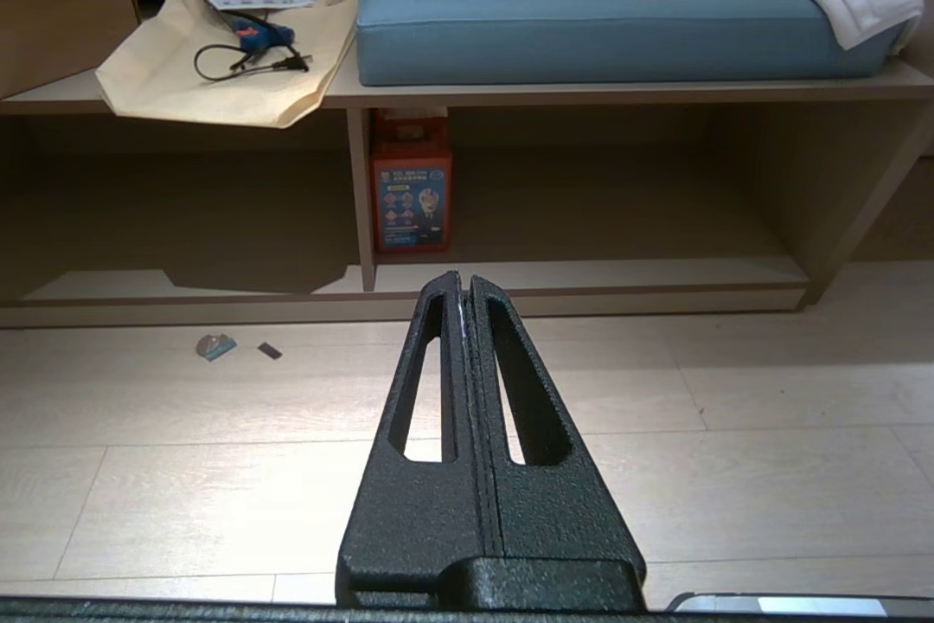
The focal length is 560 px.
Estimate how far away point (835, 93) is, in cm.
75.4
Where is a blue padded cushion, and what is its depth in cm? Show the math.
Position in the image: (592, 39)
Edge pixels: (356, 43), (911, 43)
Apparent size = 911 - 356 = 555 px
Actual size ≈ 77.2 cm
Distance = focal length × actual size / apparent size = 560 × 77.2 / 555 = 77.9 cm
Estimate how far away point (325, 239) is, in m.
1.080
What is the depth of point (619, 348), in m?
0.984
